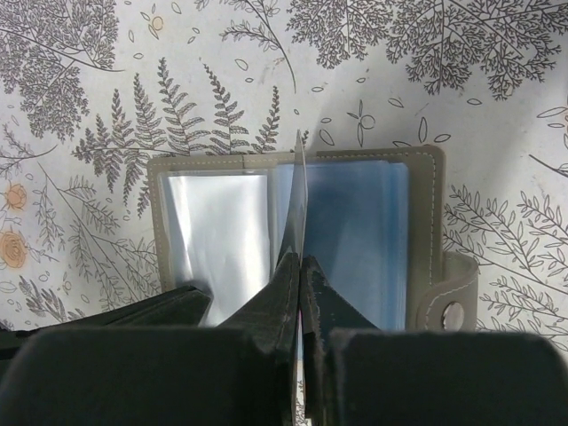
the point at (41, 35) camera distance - 24.9 cm
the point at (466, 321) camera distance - 16.1 cm
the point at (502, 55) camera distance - 15.3 cm
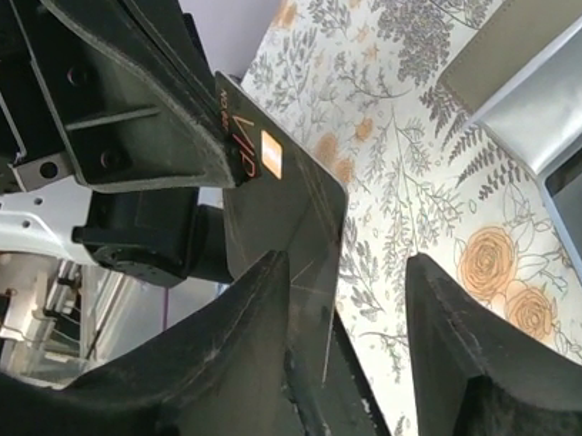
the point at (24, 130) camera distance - 22.4 cm
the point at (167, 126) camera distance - 18.5 cm
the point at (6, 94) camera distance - 21.9 cm
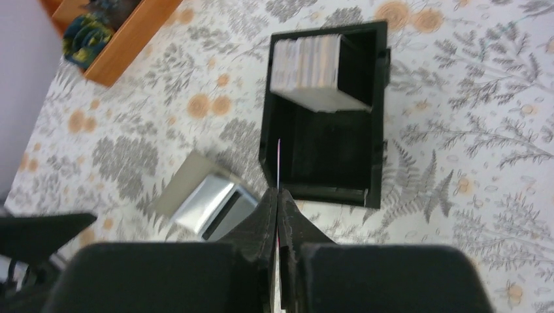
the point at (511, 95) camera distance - 28.4 cm
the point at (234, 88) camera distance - 40.6 cm
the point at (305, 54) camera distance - 28.2 cm
